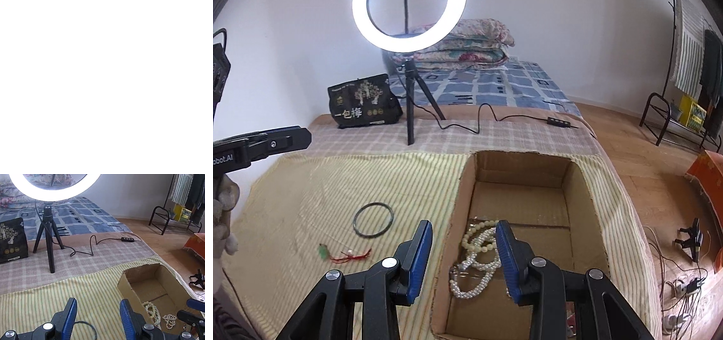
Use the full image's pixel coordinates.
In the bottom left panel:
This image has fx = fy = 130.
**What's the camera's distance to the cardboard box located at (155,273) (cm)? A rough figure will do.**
43

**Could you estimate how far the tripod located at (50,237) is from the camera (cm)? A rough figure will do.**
37

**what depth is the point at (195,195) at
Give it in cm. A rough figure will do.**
159

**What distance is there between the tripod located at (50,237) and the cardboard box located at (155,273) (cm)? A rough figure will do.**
36

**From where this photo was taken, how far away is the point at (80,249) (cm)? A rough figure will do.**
51

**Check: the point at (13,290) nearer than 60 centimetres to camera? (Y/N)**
Y

